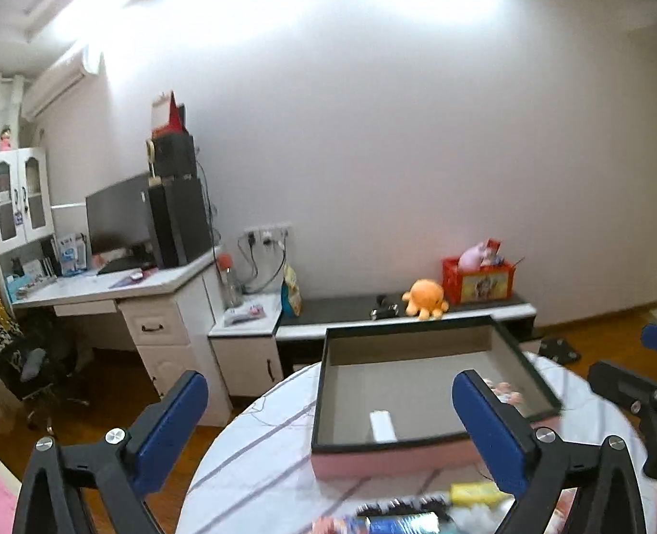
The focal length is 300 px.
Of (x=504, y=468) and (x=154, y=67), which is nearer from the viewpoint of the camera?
(x=504, y=468)

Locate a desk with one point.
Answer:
[143, 288]

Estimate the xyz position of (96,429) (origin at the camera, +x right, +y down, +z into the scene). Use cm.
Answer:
(-128.3, 86.3, 105.6)

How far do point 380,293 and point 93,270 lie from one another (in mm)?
1716

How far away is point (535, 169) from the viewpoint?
1.26 metres

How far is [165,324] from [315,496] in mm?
969

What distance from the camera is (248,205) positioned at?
1.39 metres

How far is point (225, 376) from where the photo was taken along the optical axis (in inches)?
48.51

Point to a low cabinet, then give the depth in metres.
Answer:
(406, 325), 0.447 metres

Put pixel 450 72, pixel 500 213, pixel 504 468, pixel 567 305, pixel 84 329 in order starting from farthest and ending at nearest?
pixel 84 329 > pixel 567 305 > pixel 500 213 > pixel 450 72 > pixel 504 468

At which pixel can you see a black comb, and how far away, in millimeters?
(402, 506), 201 millimeters

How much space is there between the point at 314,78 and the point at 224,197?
28.73 inches

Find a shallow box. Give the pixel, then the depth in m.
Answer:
(383,464), 0.240 m

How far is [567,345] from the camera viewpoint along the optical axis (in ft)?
4.36

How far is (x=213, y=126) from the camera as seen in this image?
1278mm

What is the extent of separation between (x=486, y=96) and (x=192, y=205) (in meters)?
1.53

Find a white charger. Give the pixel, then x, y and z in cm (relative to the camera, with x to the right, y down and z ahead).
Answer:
(383,426), at (5.7, 16.4, 27.2)

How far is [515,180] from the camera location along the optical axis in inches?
50.64

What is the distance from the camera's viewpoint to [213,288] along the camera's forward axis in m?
1.27

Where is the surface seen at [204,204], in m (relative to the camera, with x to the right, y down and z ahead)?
(-0.602, -0.310, 1.333)

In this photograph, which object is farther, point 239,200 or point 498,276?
point 239,200

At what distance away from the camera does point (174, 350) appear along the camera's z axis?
102.4 centimetres
